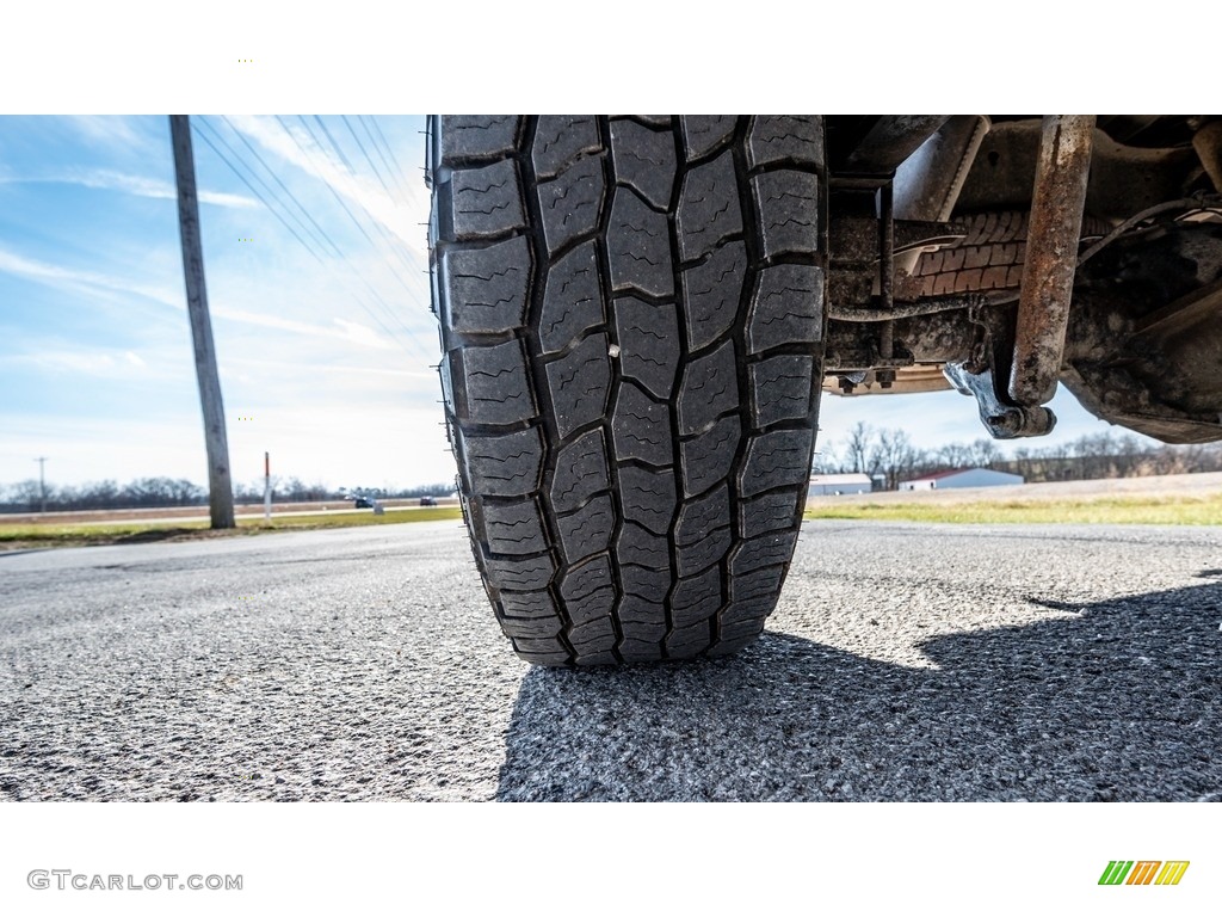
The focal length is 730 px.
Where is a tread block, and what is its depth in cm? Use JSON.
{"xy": [571, 300], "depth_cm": 47.5}
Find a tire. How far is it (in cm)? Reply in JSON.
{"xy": [631, 369], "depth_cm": 49.3}
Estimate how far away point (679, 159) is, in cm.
46.3
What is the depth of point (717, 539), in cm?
57.0
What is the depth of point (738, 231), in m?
0.474
